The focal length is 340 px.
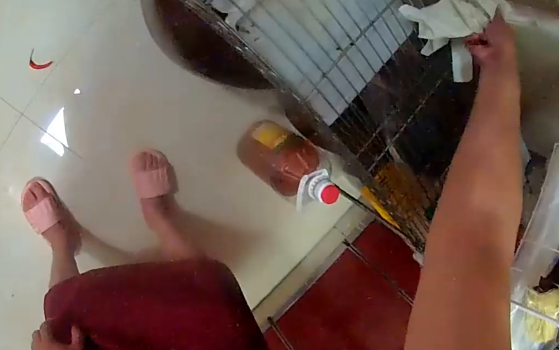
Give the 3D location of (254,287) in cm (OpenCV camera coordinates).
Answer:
(-9.4, 42.1, 122.3)

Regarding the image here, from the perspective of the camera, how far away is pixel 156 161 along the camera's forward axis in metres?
0.822

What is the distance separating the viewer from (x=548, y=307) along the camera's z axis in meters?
0.209

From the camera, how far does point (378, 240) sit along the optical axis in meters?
1.165

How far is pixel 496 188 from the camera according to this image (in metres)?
0.252

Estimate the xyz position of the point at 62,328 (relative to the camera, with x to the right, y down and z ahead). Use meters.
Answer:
(-0.347, 0.230, 0.416)

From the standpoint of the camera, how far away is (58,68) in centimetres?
64.9

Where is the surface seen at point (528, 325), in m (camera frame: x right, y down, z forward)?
(0.242, 0.132, 0.236)

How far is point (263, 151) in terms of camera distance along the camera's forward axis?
0.822 metres

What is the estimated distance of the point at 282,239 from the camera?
122.6cm

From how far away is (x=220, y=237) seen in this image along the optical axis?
3.799ft

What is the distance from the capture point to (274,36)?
0.370m
